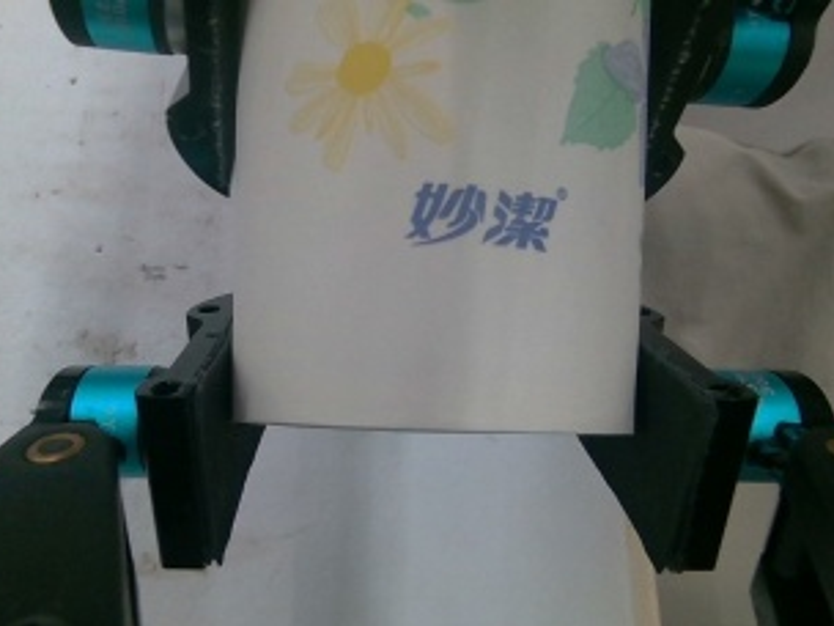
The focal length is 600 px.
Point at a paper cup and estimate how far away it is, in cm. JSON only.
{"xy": [440, 182], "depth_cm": 5.6}
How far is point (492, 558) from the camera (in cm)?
19.5
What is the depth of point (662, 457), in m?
0.072
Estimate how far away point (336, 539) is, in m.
0.192
